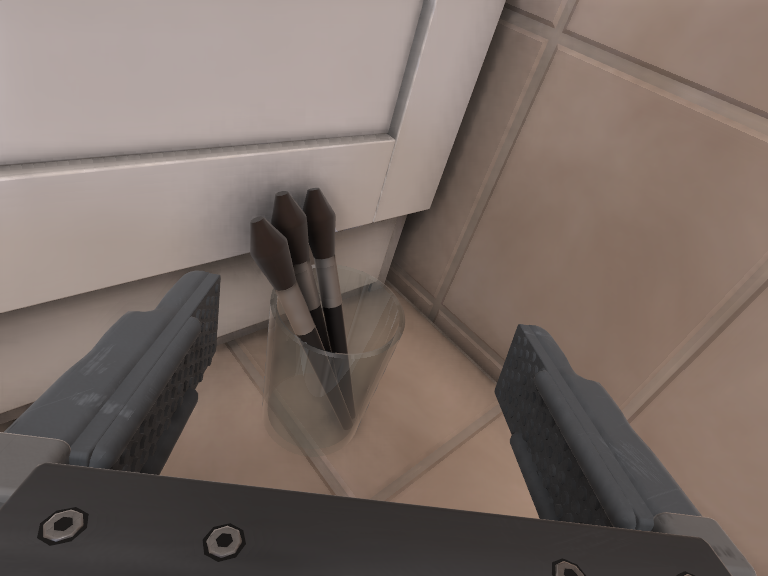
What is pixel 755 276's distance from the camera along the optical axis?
0.712 ft

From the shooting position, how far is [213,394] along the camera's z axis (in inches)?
11.03

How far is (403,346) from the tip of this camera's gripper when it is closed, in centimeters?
20.3

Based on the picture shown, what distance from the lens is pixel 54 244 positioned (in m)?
0.18

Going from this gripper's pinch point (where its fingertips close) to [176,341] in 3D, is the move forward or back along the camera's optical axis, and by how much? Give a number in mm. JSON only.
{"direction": "back", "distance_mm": 46}

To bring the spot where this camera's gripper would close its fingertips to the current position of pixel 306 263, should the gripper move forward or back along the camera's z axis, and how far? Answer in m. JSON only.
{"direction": "forward", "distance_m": 0.078}

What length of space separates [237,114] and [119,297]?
10.6cm

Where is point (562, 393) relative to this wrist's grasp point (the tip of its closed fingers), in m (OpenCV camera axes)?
(0.051, 0.011, -0.034)

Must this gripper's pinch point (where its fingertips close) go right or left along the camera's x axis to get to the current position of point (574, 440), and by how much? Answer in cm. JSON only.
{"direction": "right", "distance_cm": 4.8}

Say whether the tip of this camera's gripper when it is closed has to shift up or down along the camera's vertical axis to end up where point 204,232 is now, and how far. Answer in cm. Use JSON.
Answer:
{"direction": "up", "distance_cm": 4.2}

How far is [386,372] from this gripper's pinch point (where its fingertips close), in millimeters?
181

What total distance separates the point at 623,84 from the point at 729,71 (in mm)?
44

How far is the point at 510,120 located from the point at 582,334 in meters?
0.14

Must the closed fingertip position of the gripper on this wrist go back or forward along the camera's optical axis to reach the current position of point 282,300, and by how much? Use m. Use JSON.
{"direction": "forward", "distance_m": 0.071}

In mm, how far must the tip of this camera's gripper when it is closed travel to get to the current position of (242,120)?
116

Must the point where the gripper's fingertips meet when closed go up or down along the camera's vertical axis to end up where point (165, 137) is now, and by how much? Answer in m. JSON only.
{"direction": "up", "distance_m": 0.076}

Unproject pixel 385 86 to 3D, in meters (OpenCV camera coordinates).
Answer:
(0.001, -0.105, 0.244)

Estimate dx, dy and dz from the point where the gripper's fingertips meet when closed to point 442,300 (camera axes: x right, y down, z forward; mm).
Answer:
(52, -6, 218)

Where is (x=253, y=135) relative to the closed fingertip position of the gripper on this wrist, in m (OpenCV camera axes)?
(-0.053, -0.085, 0.058)

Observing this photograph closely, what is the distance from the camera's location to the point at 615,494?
9.0 centimetres
